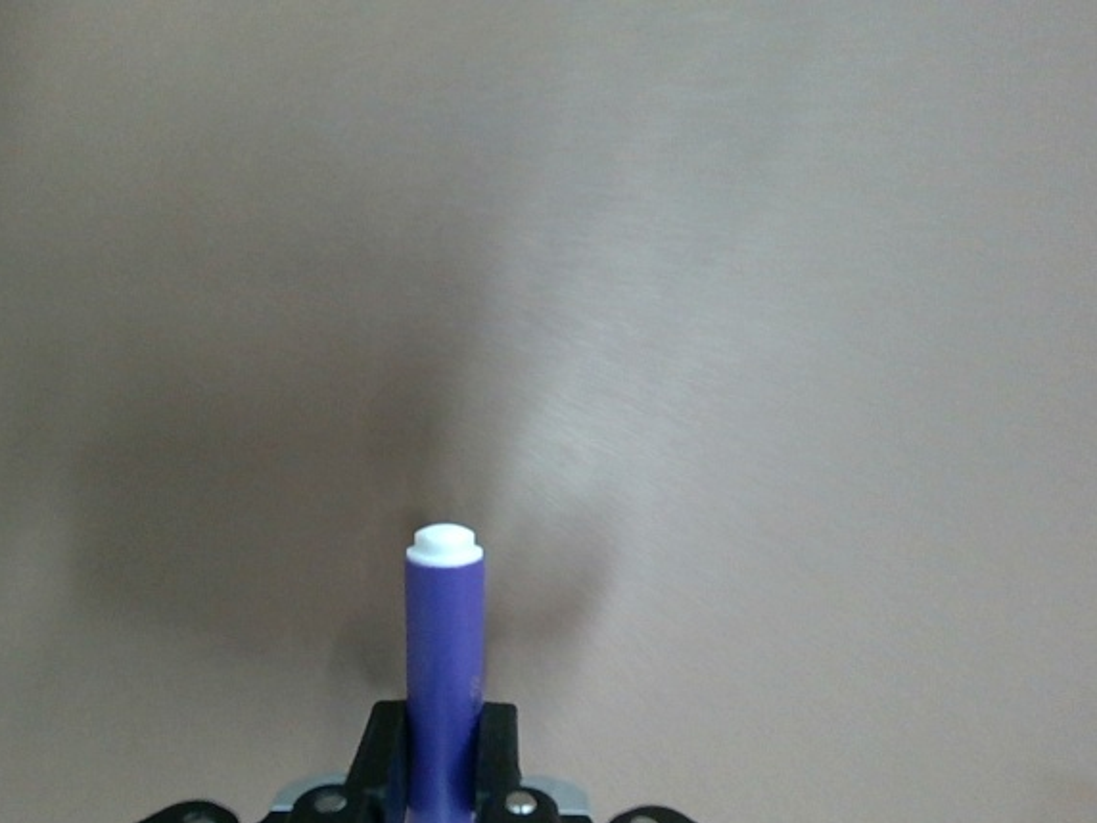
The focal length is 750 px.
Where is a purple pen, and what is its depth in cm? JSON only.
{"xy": [442, 561], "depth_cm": 14.3}
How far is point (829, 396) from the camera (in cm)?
18.2
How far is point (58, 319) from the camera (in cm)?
17.0
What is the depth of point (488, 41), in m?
0.166
